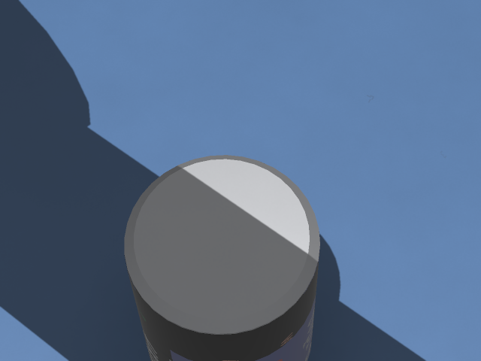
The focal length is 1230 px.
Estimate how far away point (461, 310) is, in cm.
56.1
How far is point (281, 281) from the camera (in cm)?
45.1
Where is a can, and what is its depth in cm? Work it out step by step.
Pixel: (224, 263)
Endpoints: (125, 257), (319, 257)
Size in pixels = 319 - 125 = 194 px
Real size ~ 7.2 cm
Depth = focal length * real size / size in pixels = 1230 * 7.2 / 194 = 45.6 cm
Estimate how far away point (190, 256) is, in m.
0.46
